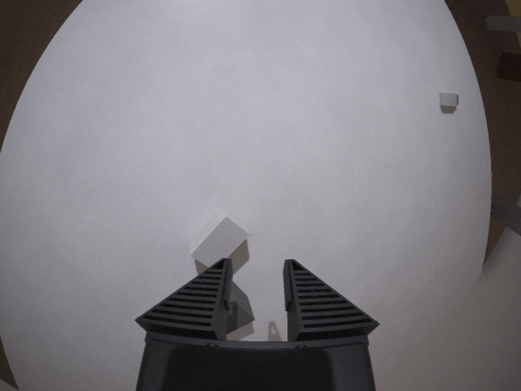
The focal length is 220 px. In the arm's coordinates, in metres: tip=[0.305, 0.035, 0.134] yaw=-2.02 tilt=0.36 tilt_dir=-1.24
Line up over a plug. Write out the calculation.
Plug: at (448, 99)
Where the gripper would land: (237, 215)
Offset right in the image ~ 0.258 m
Offset up in the image ~ 0.141 m
Image right, in the arm's axes = (cos(yaw), sin(yaw)) = (cos(-2.02), sin(-2.02)) = (-0.434, -0.901)
Image up, in the arm's axes = (-sin(yaw), cos(yaw)) = (0.901, -0.434)
Move = offset right * image right + offset up * image up = 0.258 * (-0.434, -0.901) + 0.141 * (0.901, -0.434) = (0.015, -0.294) m
New position = tip + move = (0.305, 0.035) + (0.015, -0.294) = (0.320, -0.259) m
Distance to move = sqrt(0.015**2 + (-0.294)**2) = 0.294 m
Lined up before the move (within 0.02 m)? 0.294 >= 0.02, so no
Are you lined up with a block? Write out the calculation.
Block: at (239, 310)
Where the gripper would land: (237, 215)
Offset right in the image ~ -0.007 m
Offset up in the image ~ -0.077 m
Image right, in the arm's axes = (cos(yaw), sin(yaw)) = (cos(-2.02), sin(-2.02)) = (-0.434, -0.901)
Image up, in the arm's axes = (-sin(yaw), cos(yaw)) = (0.901, -0.434)
Move = offset right * image right + offset up * image up = -0.007 * (-0.434, -0.901) + (-0.077) * (0.901, -0.434) = (-0.066, 0.040) m
New position = tip + move = (0.305, 0.035) + (-0.066, 0.040) = (0.239, 0.075) m
Distance to move = sqrt((-0.066)**2 + 0.040**2) = 0.077 m
Lined up (within 0.02 m)? 0.077 >= 0.02, so no
